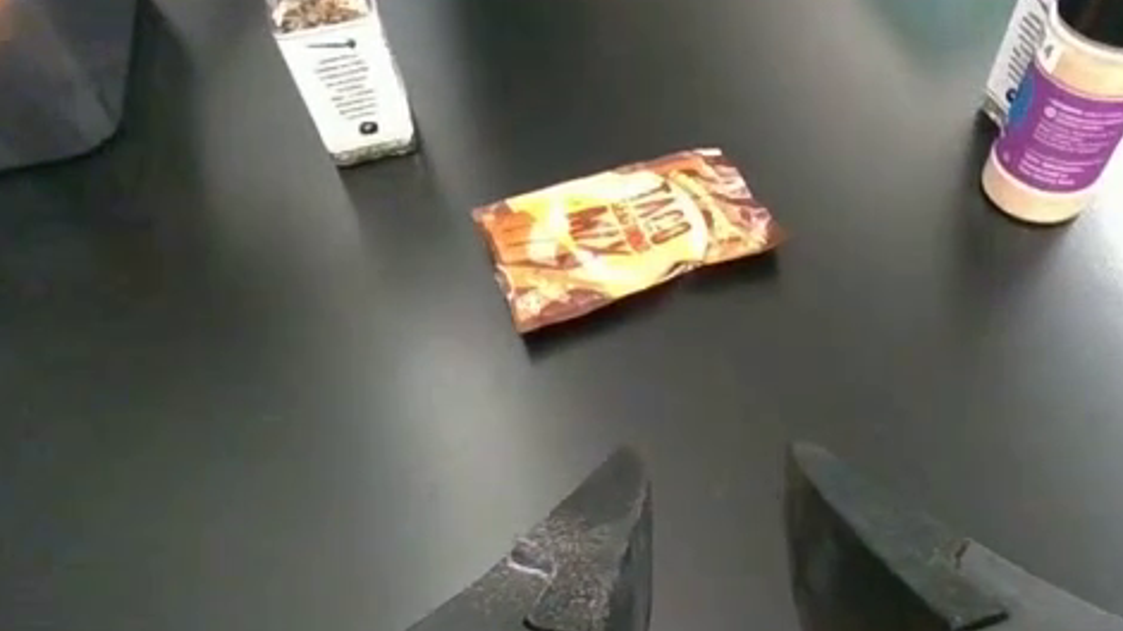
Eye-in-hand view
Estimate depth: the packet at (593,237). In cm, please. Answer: 33.5 cm.
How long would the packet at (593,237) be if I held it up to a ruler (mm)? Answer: 120 mm.
